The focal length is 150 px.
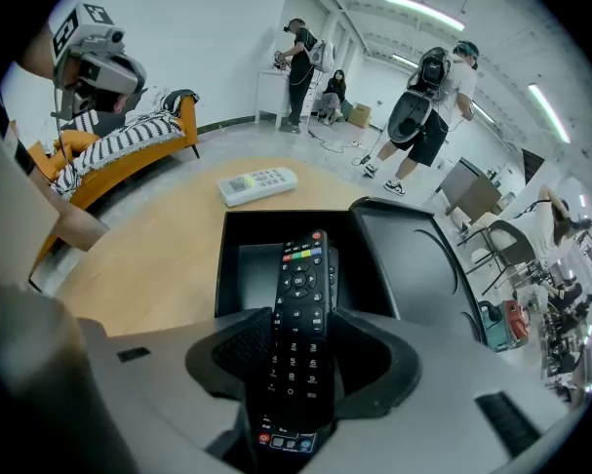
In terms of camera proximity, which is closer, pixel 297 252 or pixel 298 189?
pixel 297 252

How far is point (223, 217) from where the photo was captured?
0.638 ft

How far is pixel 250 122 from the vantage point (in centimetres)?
188.9

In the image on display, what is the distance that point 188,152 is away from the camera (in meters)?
1.13

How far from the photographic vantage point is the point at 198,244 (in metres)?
0.16

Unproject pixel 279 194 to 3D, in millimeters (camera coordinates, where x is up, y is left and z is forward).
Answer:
(71, 28, 242)

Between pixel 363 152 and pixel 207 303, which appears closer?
pixel 207 303

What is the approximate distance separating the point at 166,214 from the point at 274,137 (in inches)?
73.73

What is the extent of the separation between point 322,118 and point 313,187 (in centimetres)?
363.6

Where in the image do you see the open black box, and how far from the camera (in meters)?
(238, 270), 0.149 meters

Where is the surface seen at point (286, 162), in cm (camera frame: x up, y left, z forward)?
(17.2, 2.3, 31.9)

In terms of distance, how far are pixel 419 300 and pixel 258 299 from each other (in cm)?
14.5

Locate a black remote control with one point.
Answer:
(300,307)

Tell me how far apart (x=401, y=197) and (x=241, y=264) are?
172.7 cm

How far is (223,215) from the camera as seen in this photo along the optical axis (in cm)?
19.6

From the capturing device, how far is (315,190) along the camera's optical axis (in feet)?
0.89

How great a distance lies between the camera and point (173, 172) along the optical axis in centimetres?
92.6

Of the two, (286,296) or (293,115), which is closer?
(286,296)

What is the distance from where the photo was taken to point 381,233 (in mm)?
127
